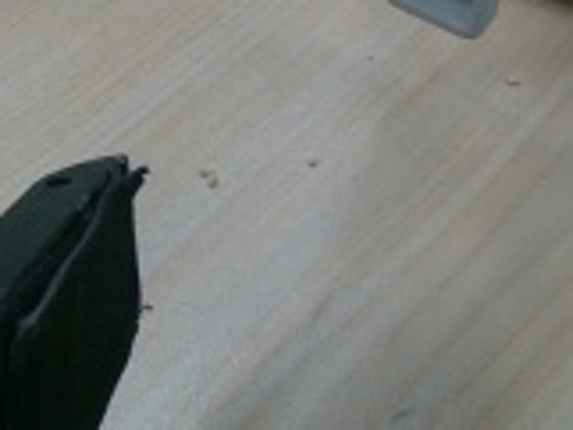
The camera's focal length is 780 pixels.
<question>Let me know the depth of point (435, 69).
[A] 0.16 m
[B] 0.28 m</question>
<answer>A</answer>
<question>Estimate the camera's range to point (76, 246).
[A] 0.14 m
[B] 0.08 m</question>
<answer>B</answer>
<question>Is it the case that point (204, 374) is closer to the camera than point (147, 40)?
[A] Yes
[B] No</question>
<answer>A</answer>
